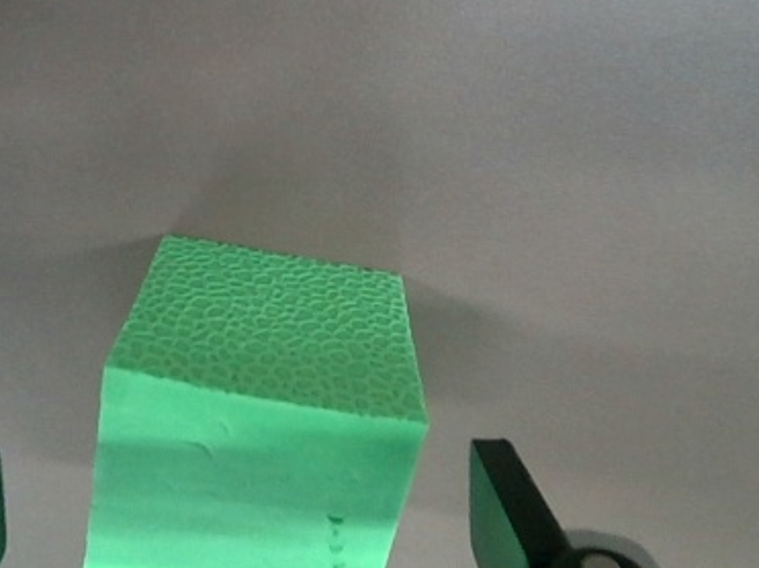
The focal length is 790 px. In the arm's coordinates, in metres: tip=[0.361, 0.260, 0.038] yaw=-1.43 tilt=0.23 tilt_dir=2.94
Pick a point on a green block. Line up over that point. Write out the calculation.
Green block: at (260, 462)
Spot straight below the gripper: (237, 456)
Gap right in the picture ≈ 0.007 m
Gap up in the picture ≈ 0.012 m
Picture right, in the arm's axes = (cos(yaw), sin(yaw)) = (cos(-1.43), sin(-1.43)) = (0.140, -0.990)
Picture up, in the arm's axes = (-sin(yaw), cos(yaw)) = (0.990, 0.140)
Move = gap right * picture right + gap up * picture up = 0.007 * (0.140, -0.990) + 0.012 * (0.990, 0.140) = (0.013, -0.005) m
Target = tip + move = (0.361, 0.260) + (0.013, -0.005) = (0.374, 0.255) m
Distance to move = sqrt(0.013^2 + (-0.005)^2) = 0.014 m
Lined up already (within 0.02 m)? 0.014 < 0.02, so yes
